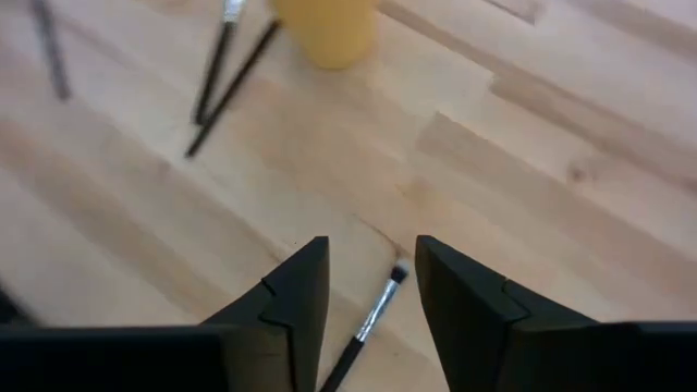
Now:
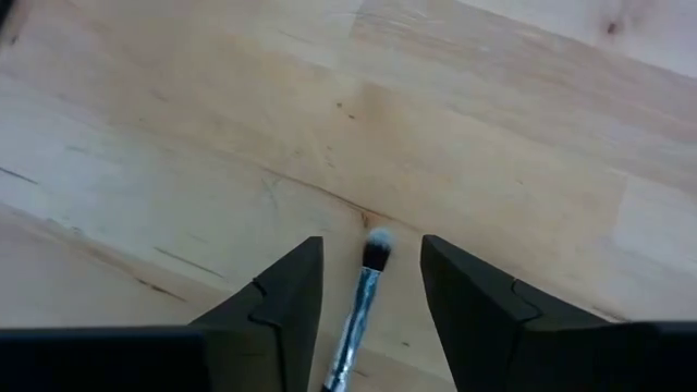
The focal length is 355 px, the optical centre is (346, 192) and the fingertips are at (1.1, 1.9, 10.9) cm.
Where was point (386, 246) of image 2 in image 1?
[406, 270]
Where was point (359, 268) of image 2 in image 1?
[387, 280]
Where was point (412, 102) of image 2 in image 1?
[442, 194]
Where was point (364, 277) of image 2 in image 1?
[387, 284]
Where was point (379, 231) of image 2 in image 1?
[404, 260]
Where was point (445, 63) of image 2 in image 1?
[469, 175]
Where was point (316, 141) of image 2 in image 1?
[380, 203]
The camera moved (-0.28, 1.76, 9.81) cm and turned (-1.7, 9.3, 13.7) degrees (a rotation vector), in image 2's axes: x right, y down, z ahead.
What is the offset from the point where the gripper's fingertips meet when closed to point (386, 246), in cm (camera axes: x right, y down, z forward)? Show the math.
Same point in image 1: (406, 270)
Lens distortion: small
Without the rotation = (406, 270) rotated by (1.7, -9.3, -13.7) degrees = (363, 249)
Shift in x = 363 − 386 = -23 px
Pixels from centre = 363 − 346 = 17 px
Depth = (focal length × move right − pixels from centre × move ahead) ÷ shift = (355 × (-0.28) − 17 × 9.81) ÷ (-23) = (-99.4 − 166.77) ÷ (-23) = -266.17 ÷ (-23) = 11.6 cm
Right of the camera = (x − centre x) × depth ÷ focal length = (386 − 346) × 11.6 ÷ 355 = 1.3 cm
Down from the camera = (y − centre y) × depth ÷ focal length = (246 − 192) × 11.6 ÷ 355 = 1.8 cm
Offset = (right, down, depth) − fingertips = (1.3, 1.8, 11.6) − (1.1, 1.9, 10.9) = (0.2, -0.1, 0.7) cm
Between the fingers? maybe
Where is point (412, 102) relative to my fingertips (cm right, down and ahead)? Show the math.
Same point in image 1: (442, 194)
Lens distortion: small
Without the rotation = (442, 194) rotated by (1.7, -9.3, -13.7) degrees = (379, 168)
Shift in y = 168 − 102 = 66 px
Pixels from centre = 168 − 192 = -24 px
Depth = (focal length × move down − pixels from centre × move ahead) ÷ shift = (355 × 1.76 − (-24) × 9.81) ÷ 66 = (624.8 − (-235.44)) ÷ 66 = 860.24 ÷ 66 = 13.0 cm
Right of the camera = (x − centre x) × depth ÷ focal length = (412 − 346) × 13.0 ÷ 355 = 2.4 cm
Down from the camera = (y − centre y) × depth ÷ focal length = (102 − 192) × 13.0 ÷ 355 = -3.3 cm
Offset = (right, down, depth) − fingertips = (2.4, -3.3, 13.0) − (1.1, 1.9, 10.9) = (1.3, -5.2, 2.1) cm
Between the fingers? no
